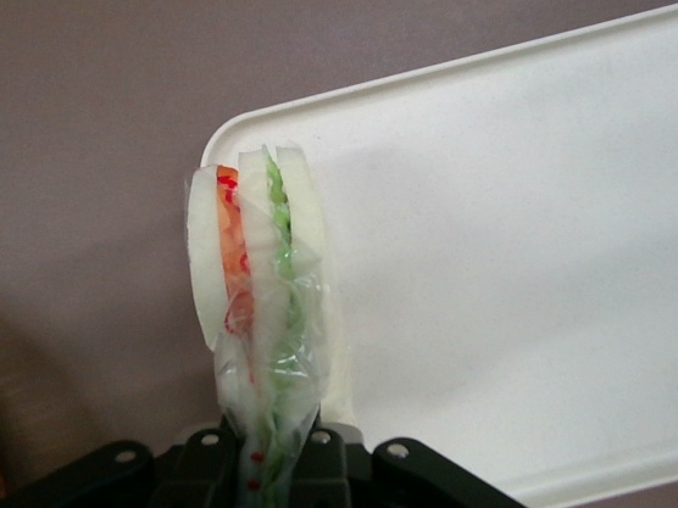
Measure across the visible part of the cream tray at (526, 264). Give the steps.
Actual size ≈ 27.7 cm
Edge pixels: (457, 61), (570, 506)
Apparent size = √((570 − 457)² + (506 − 61)²) = 459 px
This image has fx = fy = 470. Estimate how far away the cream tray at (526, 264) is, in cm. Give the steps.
Distance from the camera = focal length × actual size ÷ apparent size = 470 × 27.7 ÷ 459 = 28.4 cm
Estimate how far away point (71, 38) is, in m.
0.253
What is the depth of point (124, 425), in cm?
28.1
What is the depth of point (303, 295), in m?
0.139
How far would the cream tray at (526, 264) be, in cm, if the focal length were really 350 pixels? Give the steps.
Distance from the camera = focal length × actual size ÷ apparent size = 350 × 27.7 ÷ 459 = 21.1 cm
